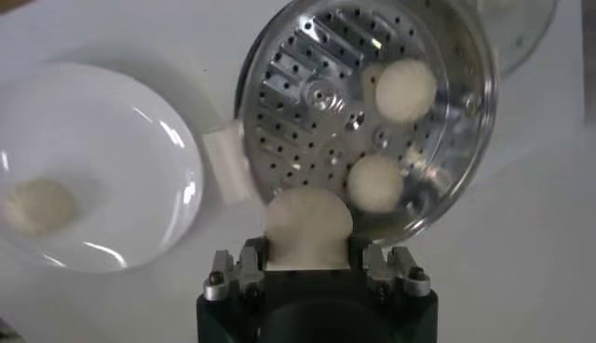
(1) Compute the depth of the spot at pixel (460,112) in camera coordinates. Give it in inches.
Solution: 15.9 inches
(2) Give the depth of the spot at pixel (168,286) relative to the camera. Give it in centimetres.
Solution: 55.6 centimetres
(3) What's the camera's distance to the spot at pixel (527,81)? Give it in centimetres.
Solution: 64.4 centimetres
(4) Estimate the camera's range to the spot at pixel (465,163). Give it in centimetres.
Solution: 38.2 centimetres
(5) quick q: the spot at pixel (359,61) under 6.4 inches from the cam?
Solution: no
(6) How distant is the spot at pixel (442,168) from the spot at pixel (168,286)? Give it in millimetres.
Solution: 502 millimetres
